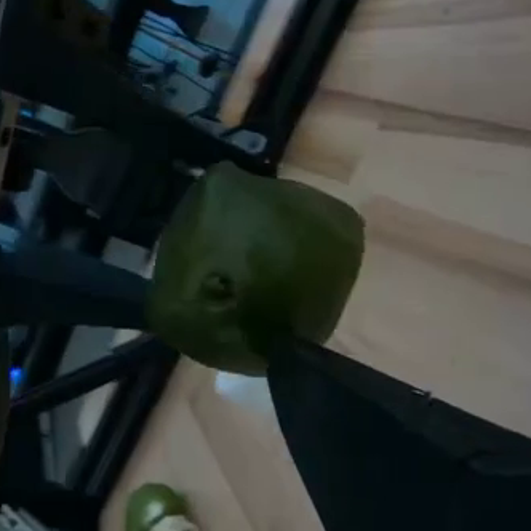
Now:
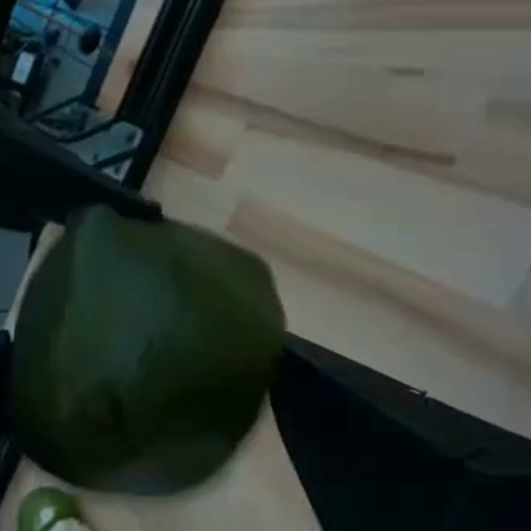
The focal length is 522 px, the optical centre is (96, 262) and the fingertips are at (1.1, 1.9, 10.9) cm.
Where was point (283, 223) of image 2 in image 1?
[419, 220]
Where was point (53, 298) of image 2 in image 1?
[190, 211]
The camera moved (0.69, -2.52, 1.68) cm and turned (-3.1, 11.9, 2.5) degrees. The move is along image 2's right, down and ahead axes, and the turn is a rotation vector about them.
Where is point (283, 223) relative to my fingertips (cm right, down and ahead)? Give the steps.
In image 1: (419, 220)
Lens distortion: small
Without the rotation = (419, 220) rotated by (3.1, -11.9, -2.5) degrees = (283, 186)
Shift in y = 186 - 223 = -37 px
Pixels from centre = 186 - 262 = -76 px
Depth = (focal length * move down - pixels from centre * move ahead) / shift = (522 * (-2.52) - (-76) * 1.68) / (-37) = (-1315.44 - (-127.68)) / (-37) = -1187.76 / (-37) = 32.1 cm
Right of the camera = (x - centre x) * depth / focal length = (283 - 96) * 32.1 / 522 = 11.5 cm
Down from the camera = (y - centre y) * depth / focal length = (223 - 262) * 32.1 / 522 = -2.4 cm
Offset = (right, down, depth) - fingertips = (11.5, -2.4, 32.1) - (1.1, 1.9, 10.9) = (10.4, -4.3, 21.2) cm
Would the fingertips close on that exact spot? no
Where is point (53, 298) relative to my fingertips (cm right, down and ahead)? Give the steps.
In image 1: (190, 211)
Lens distortion: small
Without the rotation = (190, 211) rotated by (3.1, -11.9, -2.5) degrees = (78, 182)
Shift in y = 182 - 298 = -116 px
Pixels from centre = 182 - 262 = -80 px
Depth = (focal length * move down - pixels from centre * move ahead) / shift = (522 * (-2.52) - (-80) * 1.68) / (-116) = (-1315.44 - (-134.4)) / (-116) = -1181.04 / (-116) = 10.2 cm
Right of the camera = (x - centre x) * depth / focal length = (53 - 96) * 10.2 / 522 = -0.8 cm
Down from the camera = (y - centre y) * depth / focal length = (298 - 262) * 10.2 / 522 = 0.7 cm
Offset = (right, down, depth) - fingertips = (-0.8, 0.7, 10.2) - (1.1, 1.9, 10.9) = (-1.9, -1.2, -0.7) cm
Would the fingertips close on that exact spot? maybe
